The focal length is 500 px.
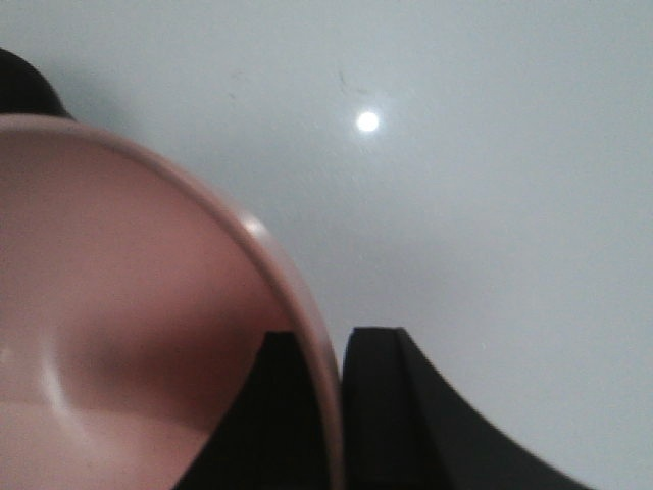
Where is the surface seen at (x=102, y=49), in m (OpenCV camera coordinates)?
(-0.158, -0.132, 0.363)

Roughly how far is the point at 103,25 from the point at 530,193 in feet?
1.049

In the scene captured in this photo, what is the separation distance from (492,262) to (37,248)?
0.238m

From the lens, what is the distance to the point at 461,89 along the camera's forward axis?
0.333m

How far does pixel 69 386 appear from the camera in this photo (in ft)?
0.501

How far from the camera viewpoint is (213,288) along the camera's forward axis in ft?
0.478

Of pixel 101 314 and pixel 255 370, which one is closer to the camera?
pixel 255 370

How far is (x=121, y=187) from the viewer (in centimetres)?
13.2

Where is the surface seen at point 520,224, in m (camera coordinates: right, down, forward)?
(0.119, -0.006, 0.303)

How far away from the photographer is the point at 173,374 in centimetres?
15.2

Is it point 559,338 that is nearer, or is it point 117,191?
point 117,191

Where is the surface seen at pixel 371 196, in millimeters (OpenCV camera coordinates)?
(30, -23, 315)

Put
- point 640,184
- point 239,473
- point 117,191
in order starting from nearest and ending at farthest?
point 239,473
point 117,191
point 640,184

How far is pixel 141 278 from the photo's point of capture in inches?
5.73

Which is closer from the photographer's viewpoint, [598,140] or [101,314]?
[101,314]

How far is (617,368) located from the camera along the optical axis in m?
0.276

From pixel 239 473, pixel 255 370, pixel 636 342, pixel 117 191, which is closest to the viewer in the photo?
pixel 239 473

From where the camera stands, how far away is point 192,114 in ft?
1.122

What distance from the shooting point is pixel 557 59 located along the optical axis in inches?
13.14

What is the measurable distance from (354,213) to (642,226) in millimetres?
168

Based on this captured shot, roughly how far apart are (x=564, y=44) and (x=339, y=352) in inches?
9.87

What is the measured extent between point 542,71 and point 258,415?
32.1 centimetres

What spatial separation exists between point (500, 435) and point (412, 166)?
25.4cm
